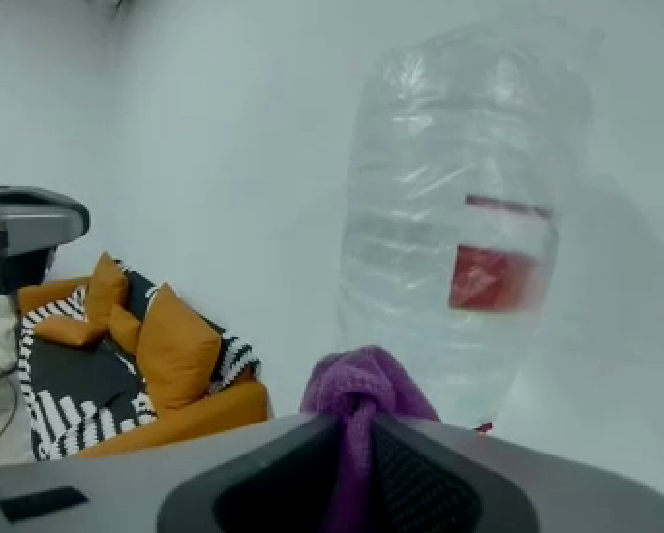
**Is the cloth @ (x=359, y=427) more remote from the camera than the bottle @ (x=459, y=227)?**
Nope.

